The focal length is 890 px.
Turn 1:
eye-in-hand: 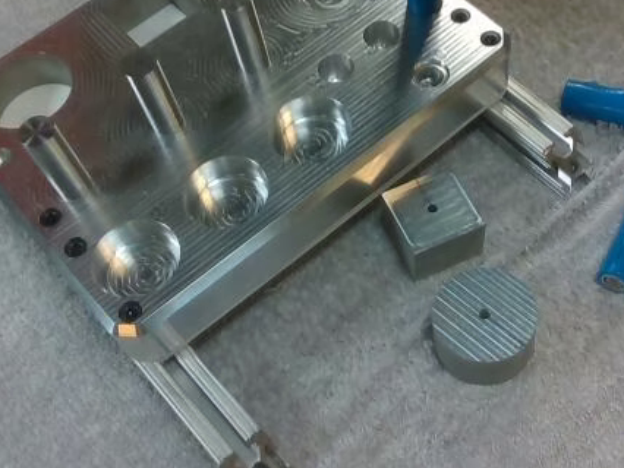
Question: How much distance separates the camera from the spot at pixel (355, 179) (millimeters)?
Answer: 435 mm

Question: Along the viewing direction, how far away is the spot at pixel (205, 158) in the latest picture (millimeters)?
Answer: 440 mm

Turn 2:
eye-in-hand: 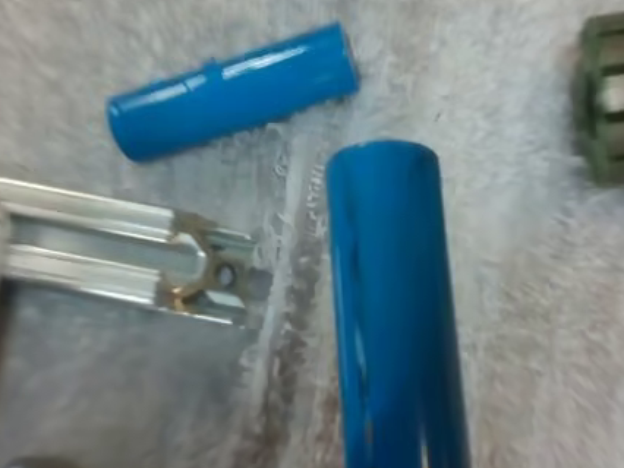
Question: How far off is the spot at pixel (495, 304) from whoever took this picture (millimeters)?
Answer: 226 mm

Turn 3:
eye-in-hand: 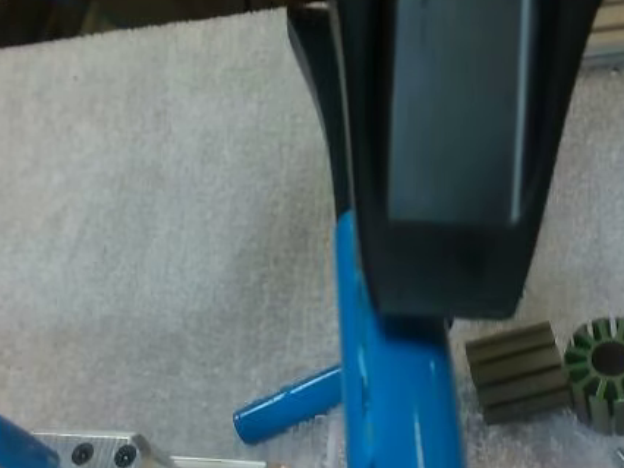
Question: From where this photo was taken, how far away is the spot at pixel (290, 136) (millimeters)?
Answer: 554 mm

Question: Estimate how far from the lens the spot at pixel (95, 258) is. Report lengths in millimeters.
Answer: 550 mm

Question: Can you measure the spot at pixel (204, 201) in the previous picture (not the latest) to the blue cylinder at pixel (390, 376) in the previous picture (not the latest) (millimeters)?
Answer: 151 mm

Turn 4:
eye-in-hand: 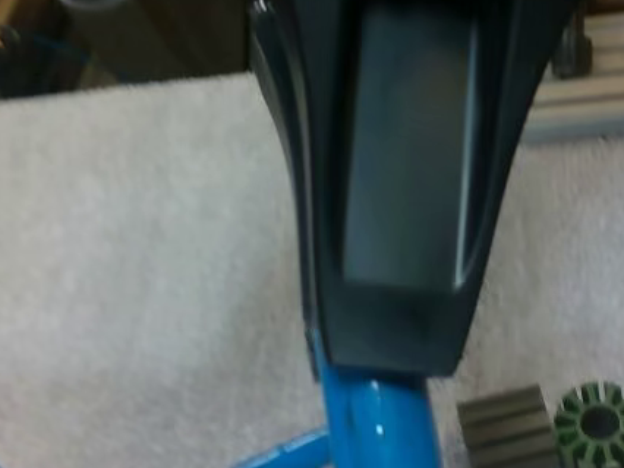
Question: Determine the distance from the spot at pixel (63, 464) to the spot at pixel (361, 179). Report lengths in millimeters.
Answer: 411 mm

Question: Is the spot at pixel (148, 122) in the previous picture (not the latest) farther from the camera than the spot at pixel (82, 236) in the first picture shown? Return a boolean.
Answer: true

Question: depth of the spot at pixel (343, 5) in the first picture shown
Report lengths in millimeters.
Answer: 478 mm

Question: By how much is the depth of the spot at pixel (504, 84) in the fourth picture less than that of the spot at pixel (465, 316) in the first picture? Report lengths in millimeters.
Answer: 273 mm

